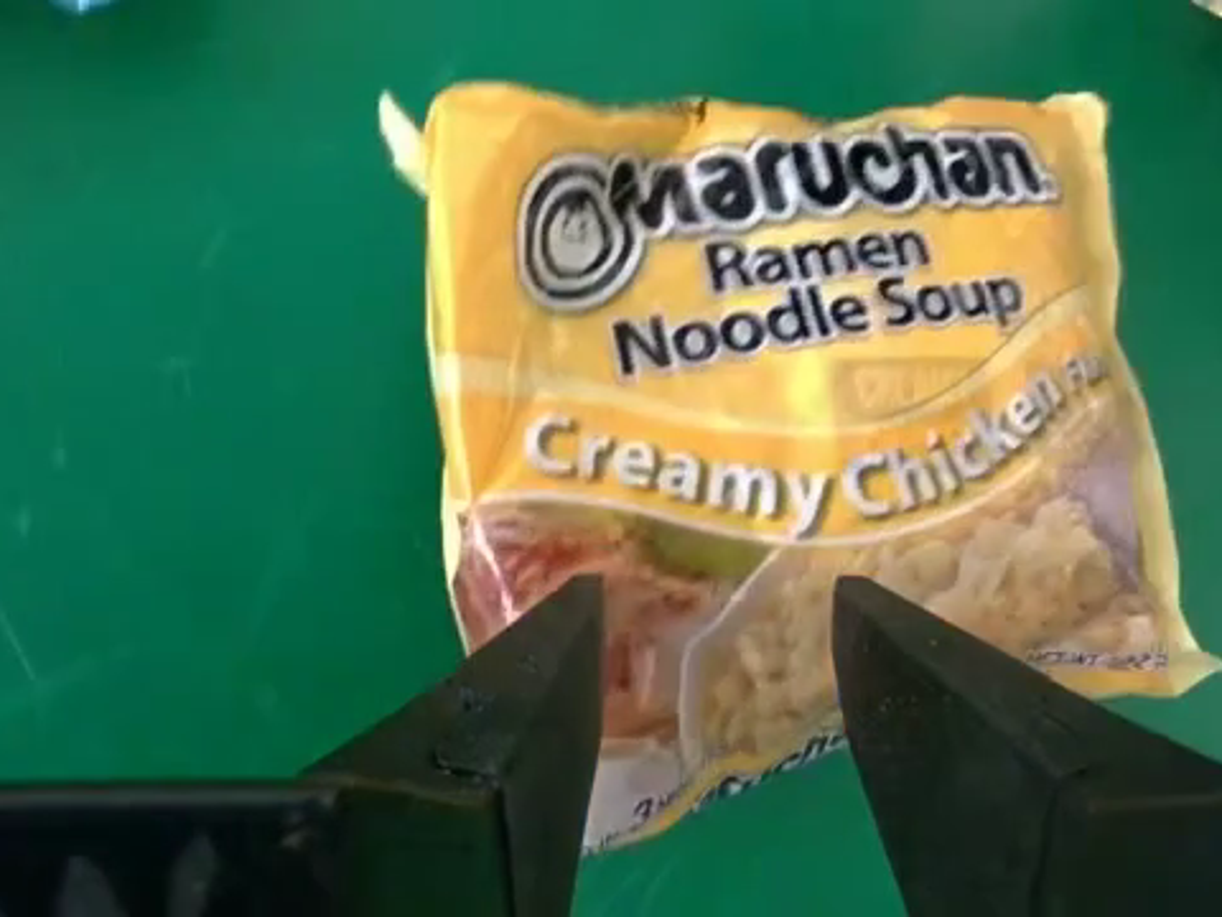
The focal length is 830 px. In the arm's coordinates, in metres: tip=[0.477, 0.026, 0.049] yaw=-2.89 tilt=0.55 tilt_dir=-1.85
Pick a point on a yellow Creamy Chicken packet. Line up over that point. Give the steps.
Yellow Creamy Chicken packet: at (780, 436)
Spot straight below the gripper: (709, 608)
Offset right in the image ~ 0.012 m
Offset up in the image ~ 0.025 m
Image right, in the arm's axes = (cos(yaw), sin(yaw)) = (cos(-2.89), sin(-2.89)) = (-0.969, -0.249)
Image up, in the arm's axes = (-sin(yaw), cos(yaw)) = (0.249, -0.969)
Move = offset right * image right + offset up * image up = 0.012 * (-0.969, -0.249) + 0.025 * (0.249, -0.969) = (-0.005, -0.027) m
New position = tip + move = (0.477, 0.026) + (-0.005, -0.027) = (0.472, -0.001) m
Distance to move = sqrt((-0.005)**2 + (-0.027)**2) = 0.027 m
Already lined up (within 0.02 m)? 0.027 >= 0.02, so no
